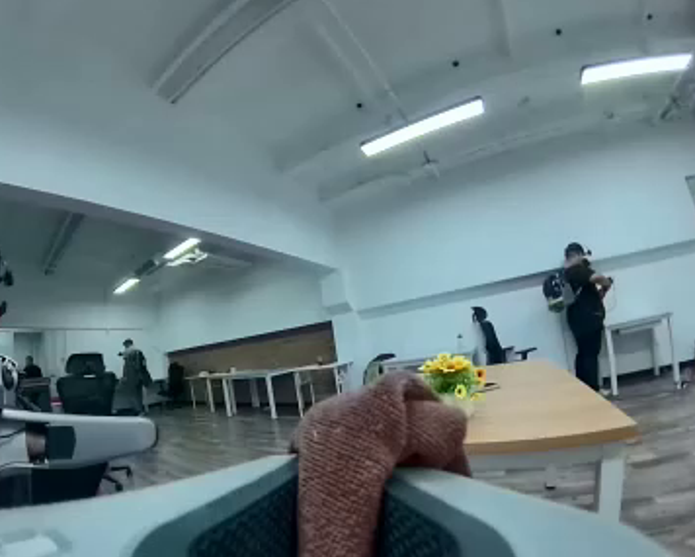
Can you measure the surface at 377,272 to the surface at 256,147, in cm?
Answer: 234.0 centimeters
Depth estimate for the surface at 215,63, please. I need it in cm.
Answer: 208.1 centimeters
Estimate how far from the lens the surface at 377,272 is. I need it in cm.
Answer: 429.7 centimeters
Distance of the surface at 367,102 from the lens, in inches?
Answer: 118.6 inches
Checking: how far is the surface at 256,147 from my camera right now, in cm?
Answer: 333.8 centimeters
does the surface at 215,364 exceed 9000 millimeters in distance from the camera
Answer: No
